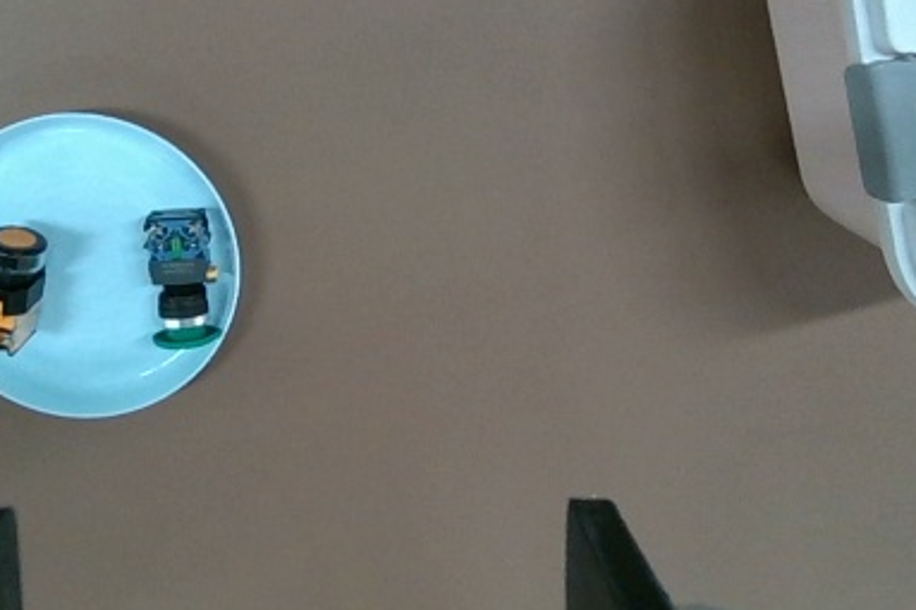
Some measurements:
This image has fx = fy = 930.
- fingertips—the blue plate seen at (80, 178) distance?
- 0.411 meters
